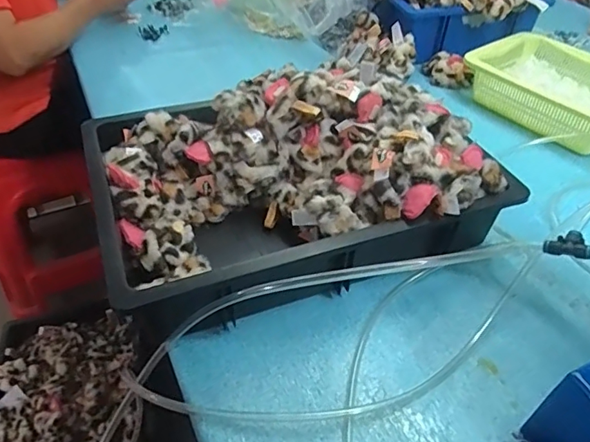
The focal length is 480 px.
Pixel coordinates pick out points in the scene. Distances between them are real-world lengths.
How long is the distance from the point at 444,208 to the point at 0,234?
113.8 centimetres

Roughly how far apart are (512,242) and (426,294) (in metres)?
0.144

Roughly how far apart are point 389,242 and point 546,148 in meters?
0.416

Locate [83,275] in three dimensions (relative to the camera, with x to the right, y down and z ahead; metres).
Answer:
(-0.566, 0.147, 1.294)

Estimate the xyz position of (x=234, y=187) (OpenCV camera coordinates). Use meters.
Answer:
(-0.075, -0.041, 0.596)

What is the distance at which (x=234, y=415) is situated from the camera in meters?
0.426

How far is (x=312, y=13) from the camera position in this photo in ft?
3.379

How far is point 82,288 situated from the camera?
1.306 metres

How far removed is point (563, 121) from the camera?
755 millimetres

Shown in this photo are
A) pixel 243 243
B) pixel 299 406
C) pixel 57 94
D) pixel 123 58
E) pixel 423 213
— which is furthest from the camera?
pixel 57 94

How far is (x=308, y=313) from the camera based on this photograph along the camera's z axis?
0.515m

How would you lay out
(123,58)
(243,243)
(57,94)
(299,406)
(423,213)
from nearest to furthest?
(299,406) → (423,213) → (243,243) → (123,58) → (57,94)

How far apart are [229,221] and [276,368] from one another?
21.1cm

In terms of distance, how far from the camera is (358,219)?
1.677 ft

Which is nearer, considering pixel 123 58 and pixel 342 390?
pixel 342 390

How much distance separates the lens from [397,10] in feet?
3.102

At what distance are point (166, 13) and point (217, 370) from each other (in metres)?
0.930

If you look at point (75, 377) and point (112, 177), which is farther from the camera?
point (75, 377)

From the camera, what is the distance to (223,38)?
107.1cm

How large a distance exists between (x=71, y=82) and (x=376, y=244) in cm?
86.8

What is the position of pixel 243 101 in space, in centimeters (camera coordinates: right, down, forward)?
(-6.1, -14.1, 57.5)

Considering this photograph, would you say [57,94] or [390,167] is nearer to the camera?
[390,167]

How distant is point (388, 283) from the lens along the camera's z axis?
1.782 feet
